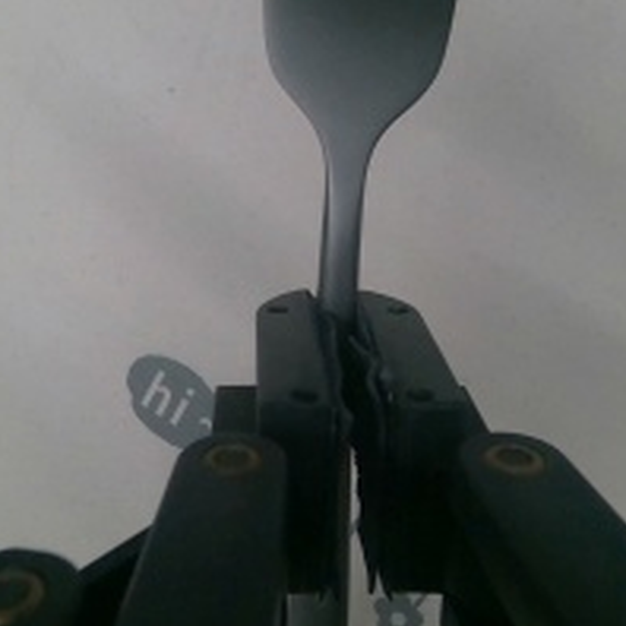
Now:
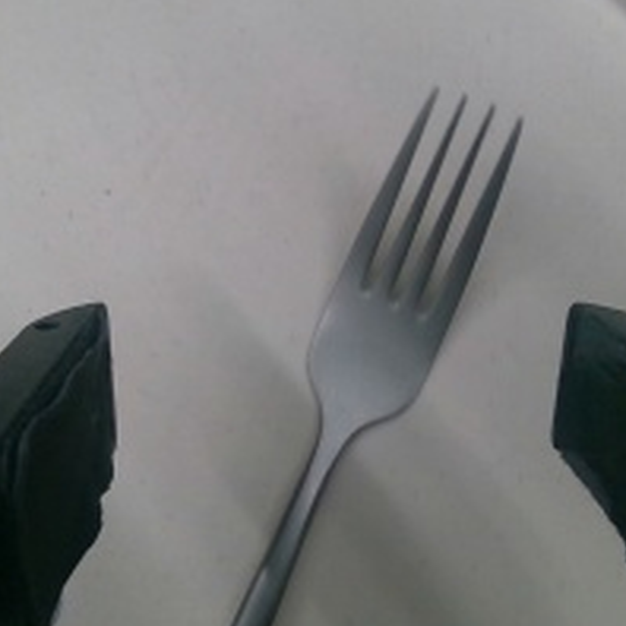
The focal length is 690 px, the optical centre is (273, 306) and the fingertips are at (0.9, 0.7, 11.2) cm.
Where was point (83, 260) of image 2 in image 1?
[170, 153]
